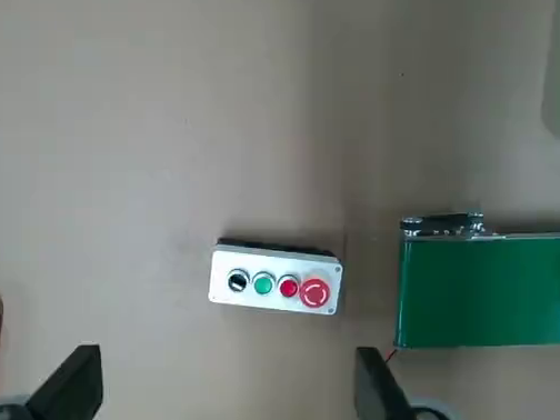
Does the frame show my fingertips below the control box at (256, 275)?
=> Yes.
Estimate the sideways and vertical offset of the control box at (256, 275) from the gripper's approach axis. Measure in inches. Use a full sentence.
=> The in-plane displacement from the gripper axis to the control box at (256, 275) amounts to 0.2 inches to the right and 3.1 inches down.
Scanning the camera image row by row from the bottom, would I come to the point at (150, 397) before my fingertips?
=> Yes.
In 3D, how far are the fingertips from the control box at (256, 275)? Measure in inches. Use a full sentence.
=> Distance from the claw tips to the control box at (256, 275) is estimated at 15.9 inches.
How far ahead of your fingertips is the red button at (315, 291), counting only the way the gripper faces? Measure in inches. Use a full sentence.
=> Only counting the approach direction, the red button at (315, 291) is forward of the fingertip plane by 15.1 inches.
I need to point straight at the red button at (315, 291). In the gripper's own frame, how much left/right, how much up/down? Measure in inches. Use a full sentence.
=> The alignment correction needed for the red button at (315, 291) in the tool frame is 3.1 inches to the right and 3.8 inches down.
